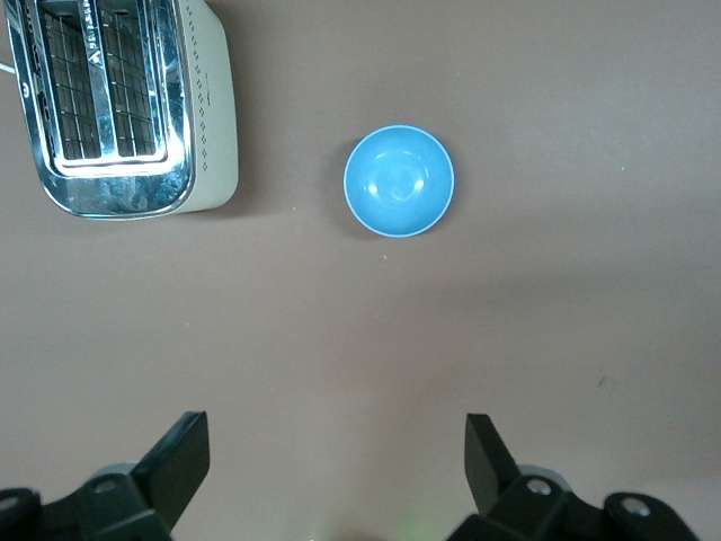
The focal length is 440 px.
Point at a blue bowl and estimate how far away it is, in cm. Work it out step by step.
Pixel: (399, 169)
Edges: (398, 125), (398, 237)
Apparent span = 237 - 125 = 112 px
Actual span: about 13.8 cm
Depth = focal length * actual span / apparent span = 440 * 13.8 / 112 = 54.2 cm
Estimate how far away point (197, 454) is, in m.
0.14
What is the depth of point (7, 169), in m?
0.58
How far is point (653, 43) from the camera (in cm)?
55.2
